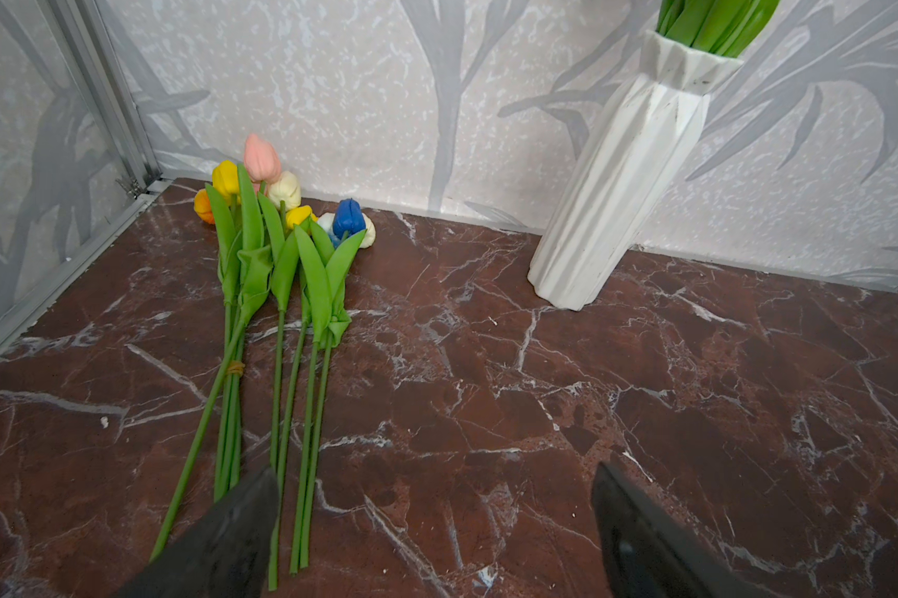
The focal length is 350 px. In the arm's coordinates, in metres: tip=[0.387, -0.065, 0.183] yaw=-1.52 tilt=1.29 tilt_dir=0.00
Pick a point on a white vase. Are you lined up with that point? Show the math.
White vase: at (649, 125)
Going straight down, the gripper lands at: (379, 597)
Error right in the image ≈ 0.165 m
Error up in the image ≈ 0.238 m
Image right, in the arm's axes = (cos(yaw), sin(yaw)) = (cos(-1.52), sin(-1.52)) = (0.051, -0.999)
Image up, in the arm's axes = (-sin(yaw), cos(yaw)) = (0.999, 0.051)
Move = error right × image right + error up × image up = 0.165 × (0.051, -0.999) + 0.238 × (0.999, 0.051) = (0.246, -0.153) m
New position = tip + move = (0.387, -0.065) + (0.246, -0.153) = (0.633, -0.218) m
Distance to move = √(0.246² + (-0.153)²) = 0.290 m
Lined up (within 0.02 m)? 0.290 ≥ 0.02, so no
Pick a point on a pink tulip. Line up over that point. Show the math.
Pink tulip: at (263, 164)
Going straight down, the gripper lands at: (379, 597)
Error right in the image ≈ -0.154 m
Error up in the image ≈ 0.301 m
Image right, in the arm's axes = (cos(yaw), sin(yaw)) = (cos(-1.52), sin(-1.52)) = (0.051, -0.999)
Image up, in the arm's axes = (-sin(yaw), cos(yaw)) = (0.999, 0.051)
Move = error right × image right + error up × image up = -0.154 × (0.051, -0.999) + 0.301 × (0.999, 0.051) = (0.293, 0.169) m
New position = tip + move = (0.387, -0.065) + (0.293, 0.169) = (0.680, 0.104) m
Distance to move = √(0.293² + 0.169²) = 0.338 m
Lined up to begin with (within 0.02 m)? 0.338 ≥ 0.02, so no
